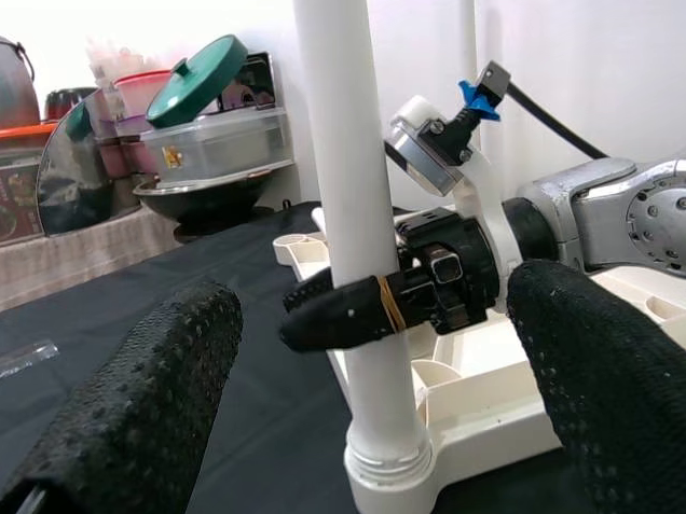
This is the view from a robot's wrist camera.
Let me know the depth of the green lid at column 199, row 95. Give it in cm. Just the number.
91.8
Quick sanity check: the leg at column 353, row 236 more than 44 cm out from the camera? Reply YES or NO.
NO.
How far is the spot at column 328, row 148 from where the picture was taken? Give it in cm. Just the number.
20.2
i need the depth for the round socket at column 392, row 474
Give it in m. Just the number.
0.243
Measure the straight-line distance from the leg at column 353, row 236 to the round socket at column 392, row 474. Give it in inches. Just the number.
5.4
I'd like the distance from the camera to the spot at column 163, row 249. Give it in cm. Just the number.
121.4
